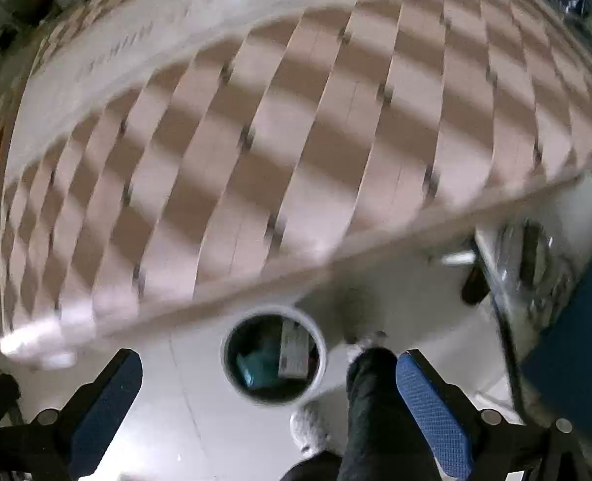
Between pixel 305,86 and pixel 307,442, the nearer to the camera turns out to be pixel 305,86.
Relative to pixel 493,162, pixel 229,335 is further back by 19.0 inches.
Out of pixel 48,393 and pixel 166,241, the one further from the camera is pixel 48,393.
The distance from the camera to pixel 94,209 is 9.8 inches.
From pixel 493,162 to pixel 48,393 it is 71.6 inches.
